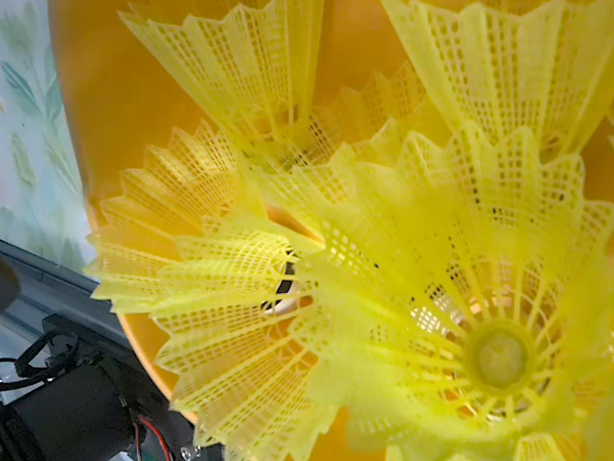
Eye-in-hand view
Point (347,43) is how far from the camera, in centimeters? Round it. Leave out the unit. 17
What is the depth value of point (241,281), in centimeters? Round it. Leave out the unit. 17
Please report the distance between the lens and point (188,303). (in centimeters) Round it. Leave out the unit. 18
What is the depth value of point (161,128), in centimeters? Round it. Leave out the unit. 20
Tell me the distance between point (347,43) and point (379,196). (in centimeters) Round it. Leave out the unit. 7
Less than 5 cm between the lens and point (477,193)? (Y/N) N
